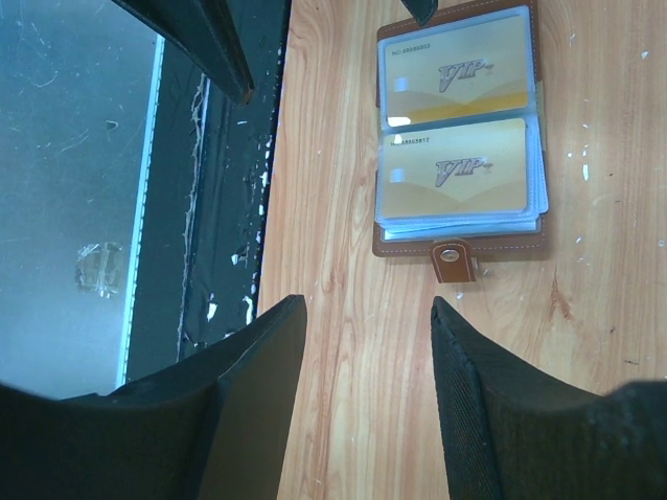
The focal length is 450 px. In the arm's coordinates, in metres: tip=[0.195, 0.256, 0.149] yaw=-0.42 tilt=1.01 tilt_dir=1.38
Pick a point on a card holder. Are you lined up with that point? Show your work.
Card holder: at (455, 250)
Going straight down, the gripper lands at: (446, 303)
Offset right in the image ≈ 0.010 m
Offset up in the image ≈ 0.030 m
Image right, in the arm's axes = (cos(yaw), sin(yaw)) = (cos(-0.42), sin(-0.42)) = (0.913, -0.408)
Image up, in the arm's axes = (-sin(yaw), cos(yaw)) = (0.408, 0.913)
Move = offset right × image right + offset up × image up = 0.010 × (0.913, -0.408) + 0.030 × (0.408, 0.913) = (0.021, 0.023) m
Goal = tip + move = (0.195, 0.256) + (0.021, 0.023) = (0.216, 0.279) m
Length of the move = √(0.021² + 0.023²) = 0.031 m
Lined up (within 0.02 m)? 0.031 ≥ 0.02, so no
